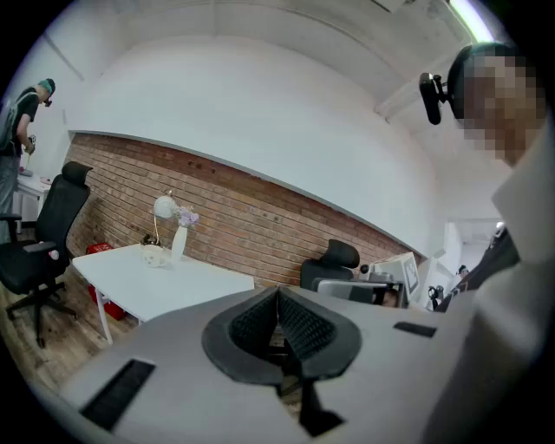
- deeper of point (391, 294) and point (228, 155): point (228, 155)
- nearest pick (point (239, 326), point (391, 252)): point (239, 326)
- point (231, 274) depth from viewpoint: 81.9 cm
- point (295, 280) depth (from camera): 97.6 cm
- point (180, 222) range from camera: 62.9 cm
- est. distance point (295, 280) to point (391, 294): 90.8 cm
